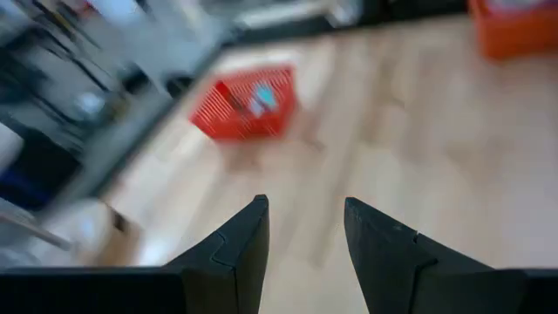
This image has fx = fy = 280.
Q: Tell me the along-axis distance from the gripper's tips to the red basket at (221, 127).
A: Something like 30.5 cm.
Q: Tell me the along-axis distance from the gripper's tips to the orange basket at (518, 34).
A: Something like 25.7 cm.
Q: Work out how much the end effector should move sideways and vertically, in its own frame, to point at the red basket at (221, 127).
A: To line the gripper up with the red basket at (221, 127) in its own frame, it should move 9.8 cm to the left and 4.1 cm down.
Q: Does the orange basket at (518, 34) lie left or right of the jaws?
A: I'd say right.
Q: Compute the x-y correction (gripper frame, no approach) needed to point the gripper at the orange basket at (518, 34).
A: Shift 26.2 cm to the right and 8.1 cm up.
